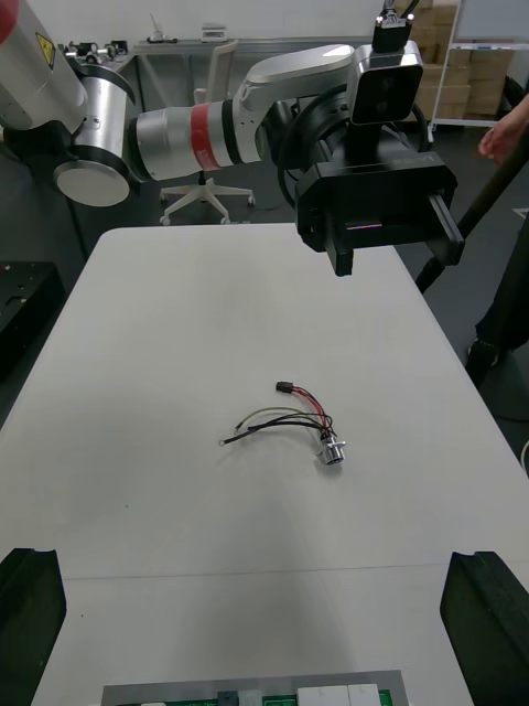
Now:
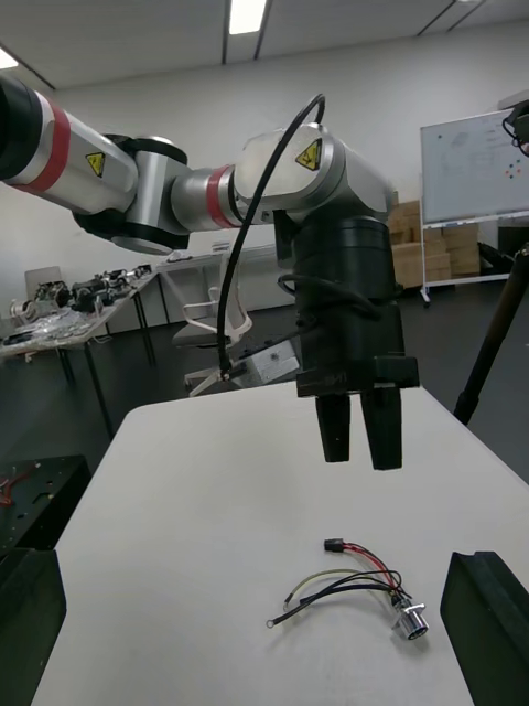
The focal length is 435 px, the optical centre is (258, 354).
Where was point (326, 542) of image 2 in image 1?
[278, 383]
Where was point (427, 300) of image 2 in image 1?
[430, 140]
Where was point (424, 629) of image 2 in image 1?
[341, 459]
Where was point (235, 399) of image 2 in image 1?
[211, 235]
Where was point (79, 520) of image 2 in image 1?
[58, 338]
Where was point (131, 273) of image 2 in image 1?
[103, 50]
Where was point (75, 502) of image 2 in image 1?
[47, 308]
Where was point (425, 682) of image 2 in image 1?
[333, 493]
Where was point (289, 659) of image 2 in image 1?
[233, 468]
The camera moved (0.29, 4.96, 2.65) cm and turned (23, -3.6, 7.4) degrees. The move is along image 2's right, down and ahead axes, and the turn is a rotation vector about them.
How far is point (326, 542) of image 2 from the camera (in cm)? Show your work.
Same point in image 1: (278, 383)
Lens distortion: small
With the camera's turn undone = (278, 383) rotated by (-23, 3.6, -7.4) degrees = (326, 569)
Shift in y = 569 - 542 = 27 px
Pixels from centre = 569 - 354 = 215 px
Depth = (focal length * move down - pixels from centre * move ahead) / shift = (435 * 4.96 - 215 * 2.65) / 27 = (2157.6 - 569.75) / 27 = 1587.85 / 27 = 58.8 cm
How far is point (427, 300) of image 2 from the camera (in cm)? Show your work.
Same point in image 1: (430, 140)
Lens distortion: small
With the camera's turn undone = (430, 140) rotated by (-23, 3.6, -7.4) degrees = (425, 307)
Shift in y = 307 - 300 = 7 px, too small to triangulate
Depth by eye ≈ 449.4 cm
